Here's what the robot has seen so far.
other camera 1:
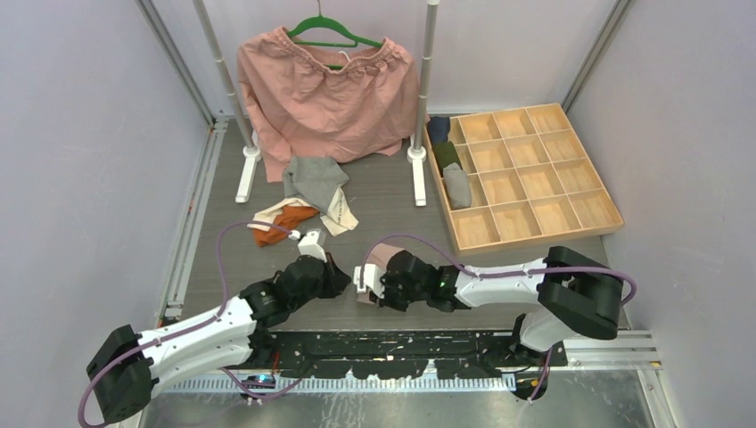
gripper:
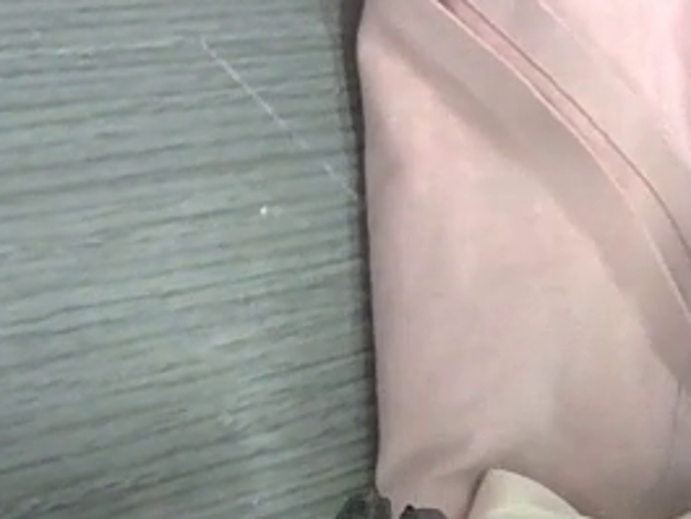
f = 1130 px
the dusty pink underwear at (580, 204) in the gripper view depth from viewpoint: 21.7 centimetres
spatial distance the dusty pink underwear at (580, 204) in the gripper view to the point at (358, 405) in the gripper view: 5.8 centimetres
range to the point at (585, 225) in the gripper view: 21.9 centimetres
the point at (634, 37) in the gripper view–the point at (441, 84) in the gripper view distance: 4.7 centimetres
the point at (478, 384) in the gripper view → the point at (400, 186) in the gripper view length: 3.9 centimetres
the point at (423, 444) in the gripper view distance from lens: 20.4 centimetres
